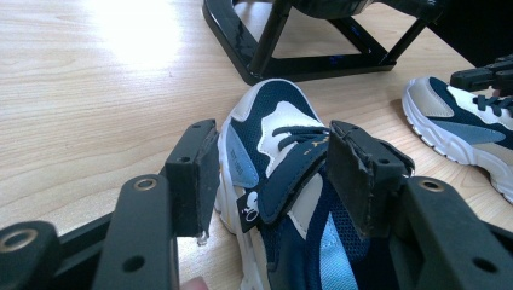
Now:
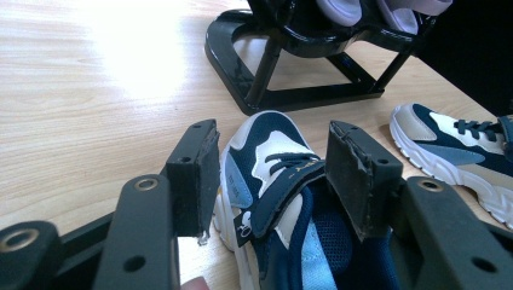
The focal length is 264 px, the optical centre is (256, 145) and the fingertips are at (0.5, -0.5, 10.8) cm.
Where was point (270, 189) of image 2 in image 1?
[280, 167]
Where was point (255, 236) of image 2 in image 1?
[264, 221]
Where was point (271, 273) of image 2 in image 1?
[283, 266]
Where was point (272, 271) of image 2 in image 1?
[284, 263]
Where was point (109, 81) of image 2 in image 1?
[94, 42]
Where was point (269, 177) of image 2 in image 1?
[278, 152]
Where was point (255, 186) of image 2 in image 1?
[262, 163]
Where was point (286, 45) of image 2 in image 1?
[296, 3]
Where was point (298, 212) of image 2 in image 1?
[317, 194]
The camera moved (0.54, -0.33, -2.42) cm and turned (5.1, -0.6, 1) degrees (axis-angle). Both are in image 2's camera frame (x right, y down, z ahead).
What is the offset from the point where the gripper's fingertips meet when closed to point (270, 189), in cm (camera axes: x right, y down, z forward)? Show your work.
Match in image 1: (280, 167)
Lens distortion: small
Without the rotation = (280, 167) rotated by (-5.1, 0.6, -1) degrees = (284, 190)
Parallax in x = 284 - 270 = 14 px
Pixels from centre = 284 - 256 = 28 px
Depth = (focal length * move right - pixels from centre * move ahead) / parallax = (264 * 0.54 - 28 * (-2.42)) / 14 = (142.56 - (-67.76)) / 14 = 210.32 / 14 = 15.0 cm
Right of the camera = (x - centre x) * depth / focal length = (270 - 256) * 15.0 / 264 = 0.8 cm
Down from the camera = (y - centre y) * depth / focal length = (189 - 145) * 15.0 / 264 = 2.5 cm
From the fingertips = (right, down, depth) - fingertips = (0.8, 2.5, 15.0) - (0.5, -0.5, 10.8) = (0.3, 3.0, 4.2) cm
Is that point where the fingertips would close? no
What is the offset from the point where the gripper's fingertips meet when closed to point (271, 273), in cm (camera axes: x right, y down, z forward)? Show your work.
Match in image 1: (283, 266)
Lens distortion: small
Without the rotation = (283, 266) rotated by (-5.1, 0.6, -1) degrees = (290, 295)
Parallax in y = 295 - 273 = 22 px
Pixels from centre = 295 - 145 = 150 px
Depth = (focal length * move down - pixels from centre * move ahead) / parallax = (264 * (-0.33) - 150 * (-2.42)) / 22 = (-87.12 - (-363)) / 22 = 275.88 / 22 = 12.5 cm
Right of the camera = (x - centre x) * depth / focal length = (271 - 256) * 12.5 / 264 = 0.7 cm
Down from the camera = (y - centre y) * depth / focal length = (273 - 145) * 12.5 / 264 = 6.1 cm
From the fingertips = (right, down, depth) - fingertips = (0.7, 6.1, 12.5) - (0.5, -0.5, 10.8) = (0.2, 6.6, 1.7) cm
Is that point where the fingertips would close? no
